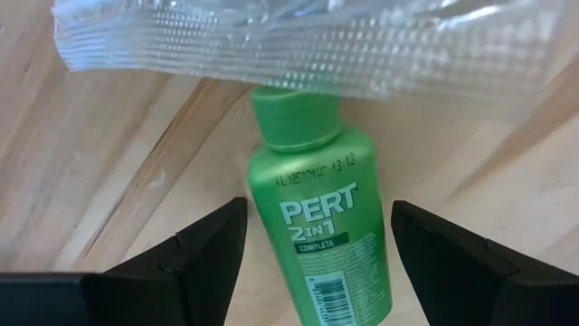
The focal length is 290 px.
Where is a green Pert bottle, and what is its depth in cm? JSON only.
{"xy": [312, 168], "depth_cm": 7.6}
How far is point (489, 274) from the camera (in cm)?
5.8
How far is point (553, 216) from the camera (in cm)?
13.3
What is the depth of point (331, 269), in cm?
8.7
